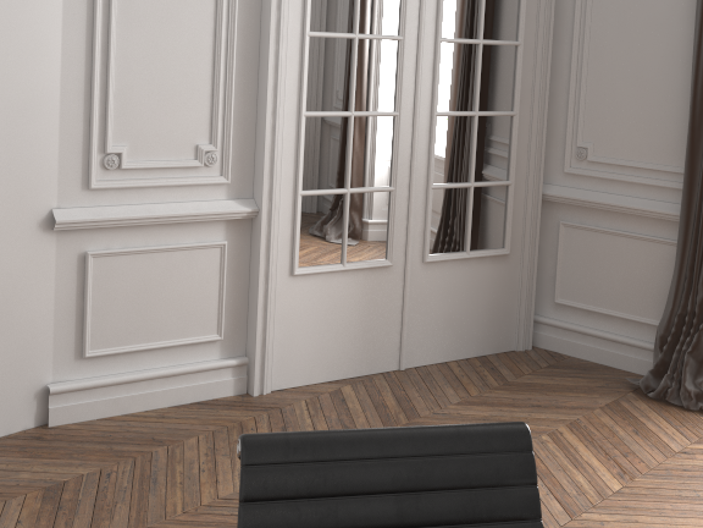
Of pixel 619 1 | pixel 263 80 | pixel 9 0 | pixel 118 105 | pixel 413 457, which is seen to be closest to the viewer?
pixel 413 457

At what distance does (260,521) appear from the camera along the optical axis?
1656 millimetres

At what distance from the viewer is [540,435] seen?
4327 millimetres

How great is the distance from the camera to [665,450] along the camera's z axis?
4248 mm

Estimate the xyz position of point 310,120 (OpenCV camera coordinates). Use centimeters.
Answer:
(-17, -60, 448)

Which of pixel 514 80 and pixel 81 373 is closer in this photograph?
pixel 81 373

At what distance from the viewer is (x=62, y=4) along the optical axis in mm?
3843

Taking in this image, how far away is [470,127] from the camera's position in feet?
16.3

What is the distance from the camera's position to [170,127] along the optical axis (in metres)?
4.19

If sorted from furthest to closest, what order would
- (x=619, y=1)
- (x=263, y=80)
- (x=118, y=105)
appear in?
(x=619, y=1)
(x=263, y=80)
(x=118, y=105)

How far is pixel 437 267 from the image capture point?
5.03 meters

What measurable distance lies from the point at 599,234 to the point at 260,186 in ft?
5.78

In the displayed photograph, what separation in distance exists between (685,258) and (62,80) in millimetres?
2768

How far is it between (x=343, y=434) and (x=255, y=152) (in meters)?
2.82

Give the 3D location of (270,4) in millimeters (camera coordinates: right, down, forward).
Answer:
(-326, -1035, 4230)

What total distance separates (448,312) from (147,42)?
76.7 inches

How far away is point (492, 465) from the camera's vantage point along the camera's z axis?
1.76 meters

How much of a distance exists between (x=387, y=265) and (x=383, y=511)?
124 inches

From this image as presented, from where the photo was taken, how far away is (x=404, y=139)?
477cm

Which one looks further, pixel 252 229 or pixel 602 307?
pixel 602 307

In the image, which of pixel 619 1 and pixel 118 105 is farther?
pixel 619 1

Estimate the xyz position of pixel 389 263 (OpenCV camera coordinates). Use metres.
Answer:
(0.17, -0.01, 4.85)

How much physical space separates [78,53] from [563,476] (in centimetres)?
232
